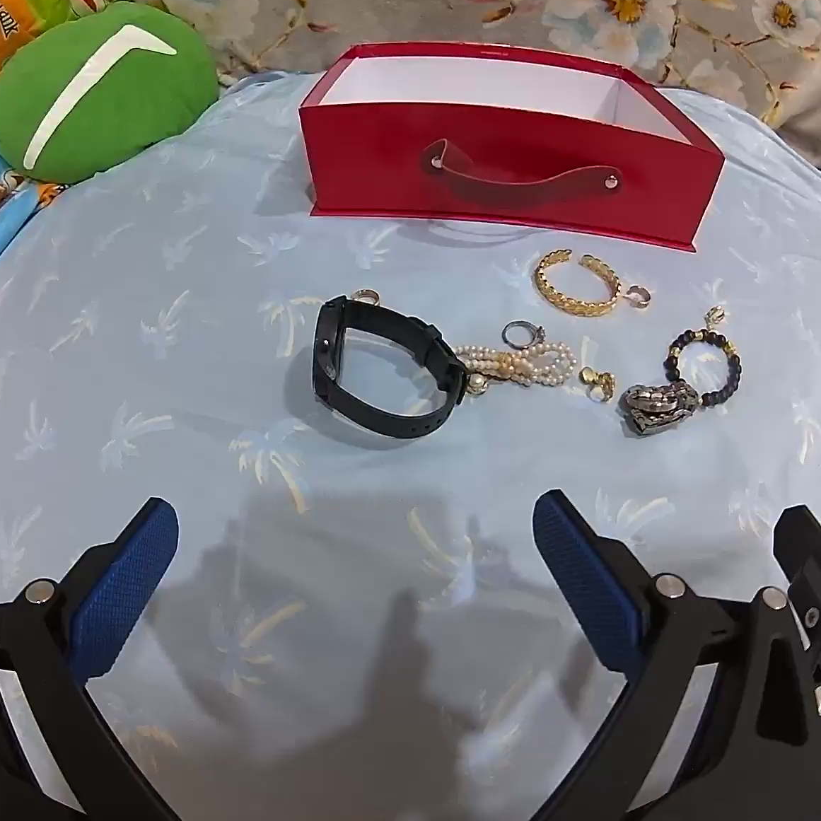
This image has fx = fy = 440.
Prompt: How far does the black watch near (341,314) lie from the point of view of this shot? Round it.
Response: about 21 cm

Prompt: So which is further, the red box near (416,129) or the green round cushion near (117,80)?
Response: the green round cushion

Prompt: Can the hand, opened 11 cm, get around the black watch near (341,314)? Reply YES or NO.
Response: YES

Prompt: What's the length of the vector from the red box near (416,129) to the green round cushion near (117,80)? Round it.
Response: about 48 cm

